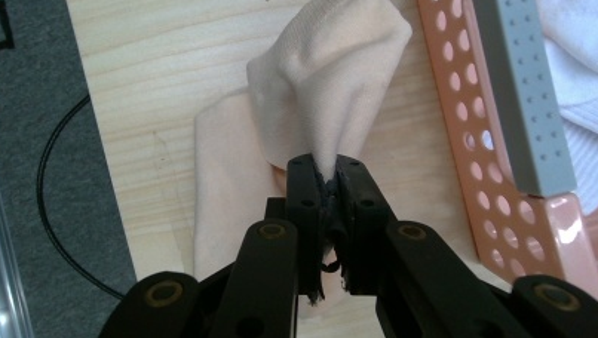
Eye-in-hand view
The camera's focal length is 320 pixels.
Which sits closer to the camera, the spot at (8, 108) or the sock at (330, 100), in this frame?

the sock at (330, 100)

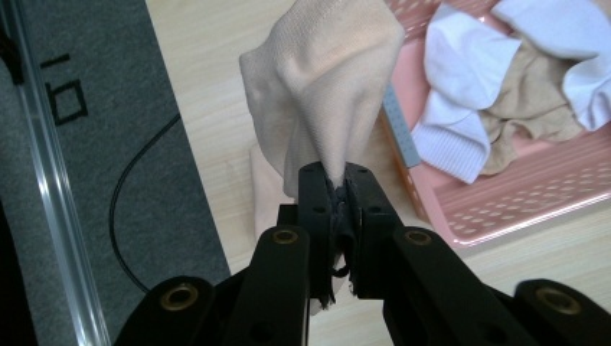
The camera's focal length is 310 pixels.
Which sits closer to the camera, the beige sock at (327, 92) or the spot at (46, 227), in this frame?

the beige sock at (327, 92)

